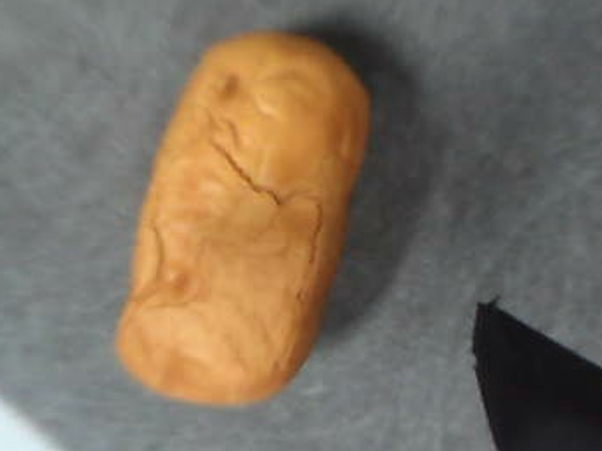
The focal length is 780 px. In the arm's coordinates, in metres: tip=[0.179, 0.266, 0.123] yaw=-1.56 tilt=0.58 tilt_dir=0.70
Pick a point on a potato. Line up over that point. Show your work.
Potato: pixel (245, 217)
Going straight down, the gripper lands at: (304, 298)
Gap right in the image ≈ -0.012 m
Gap up in the image ≈ 0.017 m
Image right, in the arm's axes = (cos(yaw), sin(yaw)) = (cos(-1.56), sin(-1.56)) = (0.011, -1.000)
Image up, in the arm's axes = (-sin(yaw), cos(yaw)) = (1.000, 0.011)
Move = gap right × image right + gap up × image up = -0.012 × (0.011, -1.000) + 0.017 × (1.000, 0.011) = (0.017, 0.012) m
Target = tip + move = (0.179, 0.266) + (0.017, 0.012) = (0.196, 0.278) m
Distance to move = √(0.017² + 0.012²) = 0.021 m
Lined up already (within 0.02 m)? 0.021 ≥ 0.02, so no
